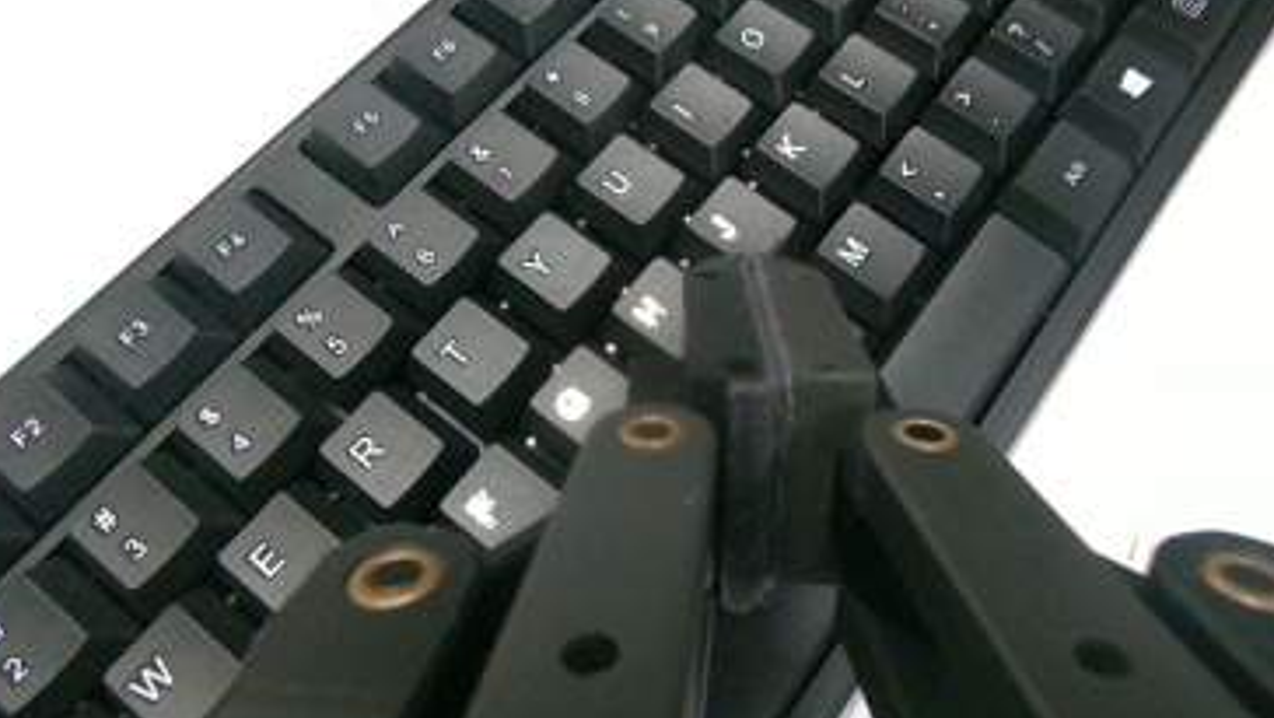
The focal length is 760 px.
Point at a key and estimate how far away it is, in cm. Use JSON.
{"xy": [50, 436], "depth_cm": 10.6}
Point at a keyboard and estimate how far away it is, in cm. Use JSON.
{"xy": [922, 131], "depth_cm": 12.9}
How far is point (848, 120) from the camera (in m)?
0.13
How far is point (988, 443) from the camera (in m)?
0.08
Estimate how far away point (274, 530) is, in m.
0.10
